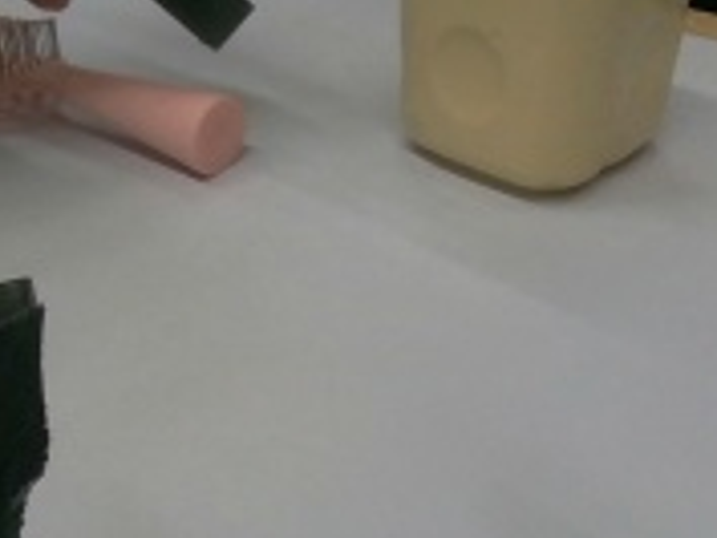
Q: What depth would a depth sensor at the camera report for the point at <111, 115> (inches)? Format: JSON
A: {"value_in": 13.5}
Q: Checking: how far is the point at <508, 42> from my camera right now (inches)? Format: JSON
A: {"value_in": 11.2}
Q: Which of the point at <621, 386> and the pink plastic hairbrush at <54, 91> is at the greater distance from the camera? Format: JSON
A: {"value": "pink plastic hairbrush at <54, 91>"}
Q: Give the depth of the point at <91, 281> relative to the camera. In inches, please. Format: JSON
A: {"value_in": 11.0}
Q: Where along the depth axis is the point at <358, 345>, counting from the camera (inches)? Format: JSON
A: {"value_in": 9.8}
